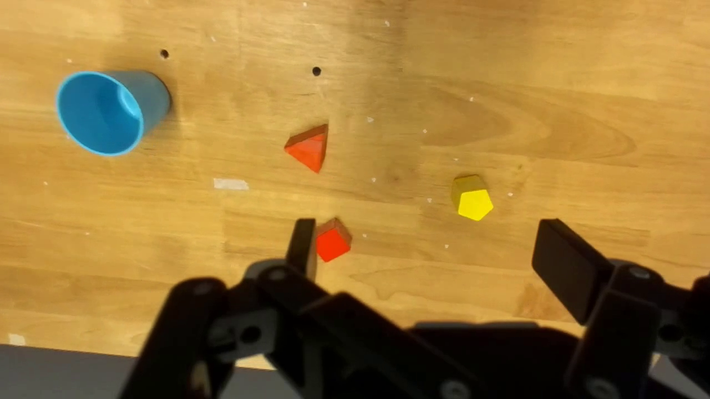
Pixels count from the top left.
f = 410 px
Depth reading at the spot at pixel x=464, y=300?
In this image, the depth of the spot at pixel x=464, y=300 is roughly 57.4 centimetres.
What is the distance between the camera and the spot at pixel x=195, y=327?
Looking through the camera, the spot at pixel x=195, y=327 is about 9.1 centimetres away.
From the spot at pixel x=341, y=263, how far is the spot at pixel x=464, y=300?
The Euclidean distance from the spot at pixel x=341, y=263 to the spot at pixel x=464, y=300 measures 18.2 centimetres.
Please report the distance between the lens and the spot at pixel x=662, y=95.
The camera sees the spot at pixel x=662, y=95 at a depth of 44.9 centimetres.
Can you tell if the spot at pixel x=341, y=263 is closer to the camera than the spot at pixel x=525, y=334? Write 1 for yes and 0 for no.
0
Distance of the spot at pixel x=664, y=107 from camera < 70 centimetres? Write 1 for yes and 0 for no.
1
Please tell me the depth of the spot at pixel x=236, y=41 as seen from the camera.
Along the camera's viewing axis, the spot at pixel x=236, y=41 is 44.2 centimetres out.
